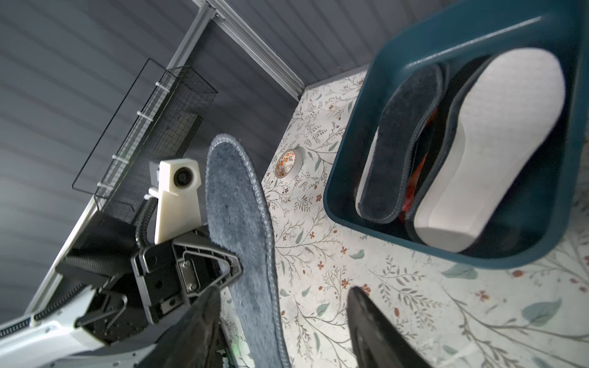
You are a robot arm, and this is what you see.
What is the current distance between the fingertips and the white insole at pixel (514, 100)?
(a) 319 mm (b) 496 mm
a
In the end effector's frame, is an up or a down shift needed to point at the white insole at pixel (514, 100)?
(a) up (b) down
a
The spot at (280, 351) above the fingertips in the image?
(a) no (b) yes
a
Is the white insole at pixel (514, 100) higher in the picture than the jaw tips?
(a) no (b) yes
b
